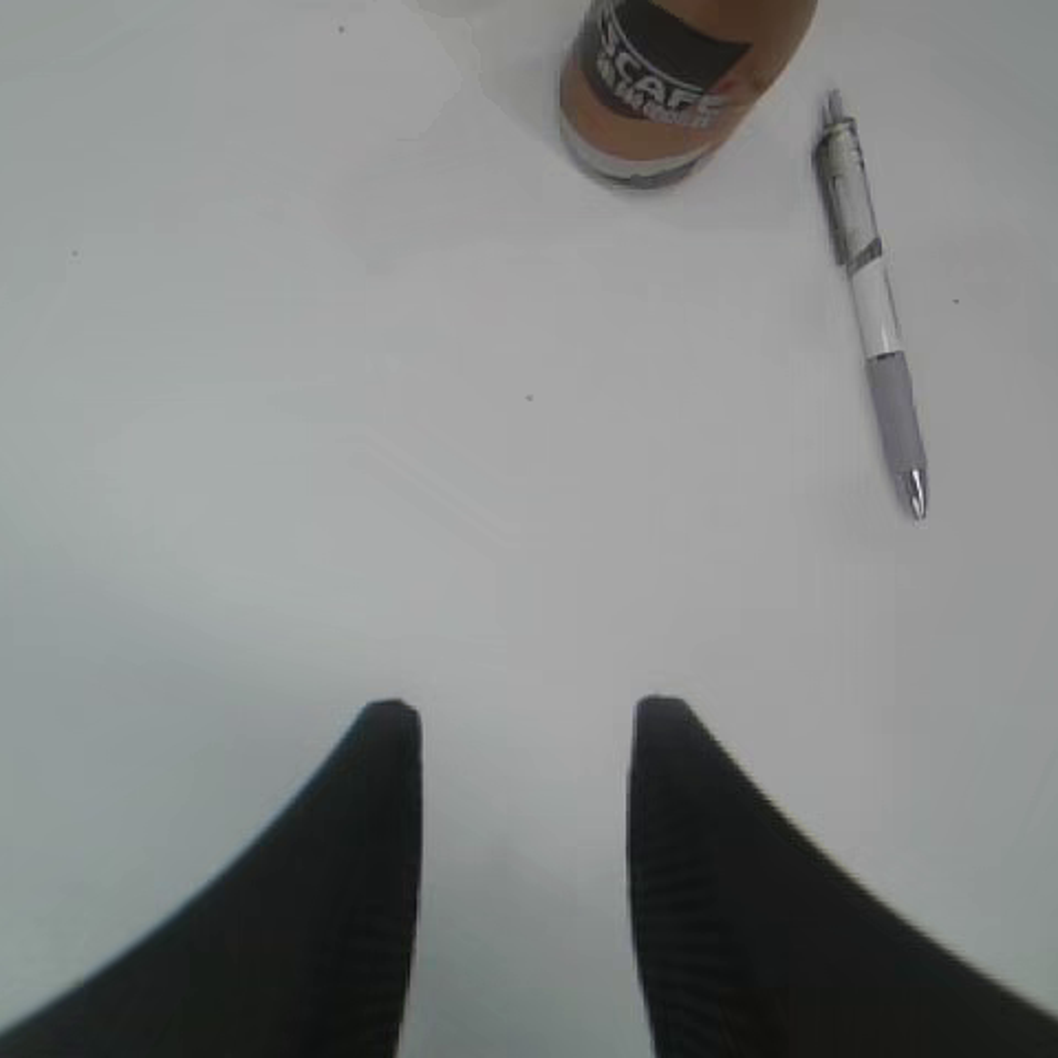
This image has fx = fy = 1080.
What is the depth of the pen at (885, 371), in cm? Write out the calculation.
True size ≈ 15.1 cm
Opposite edges: (826, 99), (918, 519)
Size in pixels = √((918 − 826)² + (519 − 99)²) = 430 px
Depth = focal length × true size ÷ size in pixels = 1080 × 15.1 ÷ 430 = 37.9 cm
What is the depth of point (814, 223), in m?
0.38
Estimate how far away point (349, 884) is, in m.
0.08
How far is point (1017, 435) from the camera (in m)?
0.38
